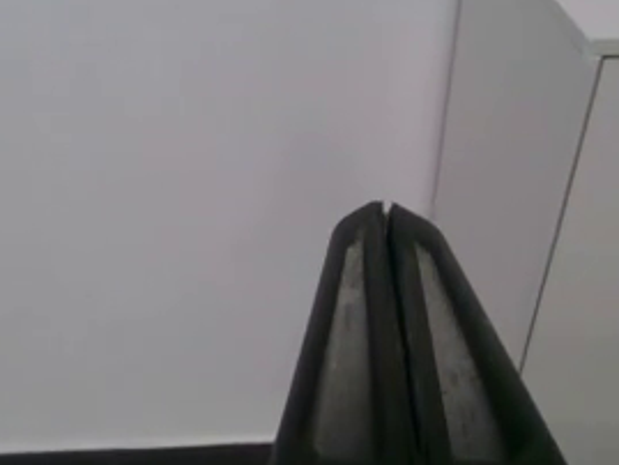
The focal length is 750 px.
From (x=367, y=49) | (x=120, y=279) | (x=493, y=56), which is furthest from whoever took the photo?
(x=120, y=279)

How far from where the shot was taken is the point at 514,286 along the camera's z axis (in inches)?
18.99

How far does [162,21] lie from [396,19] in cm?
18.6

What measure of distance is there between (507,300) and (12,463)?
0.697 meters

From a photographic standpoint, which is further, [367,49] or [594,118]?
[367,49]

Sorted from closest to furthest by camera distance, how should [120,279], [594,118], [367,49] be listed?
1. [594,118]
2. [367,49]
3. [120,279]

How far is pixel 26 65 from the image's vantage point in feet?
2.041

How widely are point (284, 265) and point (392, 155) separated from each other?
0.162 m

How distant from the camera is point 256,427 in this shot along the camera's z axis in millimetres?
921

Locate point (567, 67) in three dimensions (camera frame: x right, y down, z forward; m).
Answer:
(0.132, -0.084, 0.390)

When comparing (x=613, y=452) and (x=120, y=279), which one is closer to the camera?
(x=613, y=452)

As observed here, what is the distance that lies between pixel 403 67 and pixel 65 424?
58.3 centimetres

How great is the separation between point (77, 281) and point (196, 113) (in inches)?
9.03

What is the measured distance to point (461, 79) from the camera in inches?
23.71

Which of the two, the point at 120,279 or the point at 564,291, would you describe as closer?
the point at 564,291

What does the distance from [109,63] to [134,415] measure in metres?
0.449

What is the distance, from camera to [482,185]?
55.2 centimetres

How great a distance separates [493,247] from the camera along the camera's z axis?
528mm

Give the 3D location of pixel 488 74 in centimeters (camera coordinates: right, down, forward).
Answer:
(12.3, -10.8, 52.4)

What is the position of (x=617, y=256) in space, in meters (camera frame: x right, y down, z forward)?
(0.174, 0.014, 0.425)

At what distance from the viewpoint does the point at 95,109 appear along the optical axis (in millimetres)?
649

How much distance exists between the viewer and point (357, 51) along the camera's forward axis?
2.065 feet

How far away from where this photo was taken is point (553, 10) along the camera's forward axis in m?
0.401
